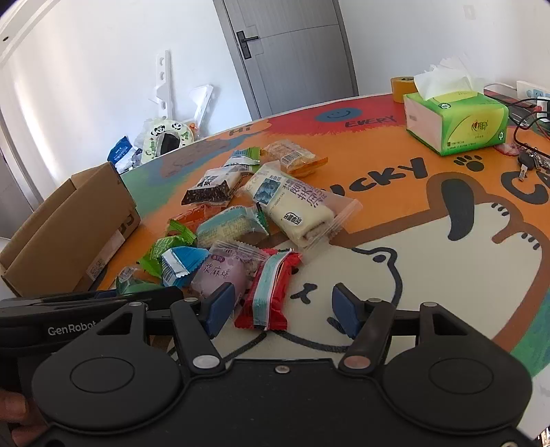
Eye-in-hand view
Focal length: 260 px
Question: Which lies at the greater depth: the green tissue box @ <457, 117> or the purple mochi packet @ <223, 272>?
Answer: green tissue box

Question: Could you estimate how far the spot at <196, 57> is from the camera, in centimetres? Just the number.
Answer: 149.6

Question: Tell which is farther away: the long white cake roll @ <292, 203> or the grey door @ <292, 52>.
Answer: grey door

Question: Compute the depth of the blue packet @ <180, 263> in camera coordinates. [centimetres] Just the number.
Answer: 18.1

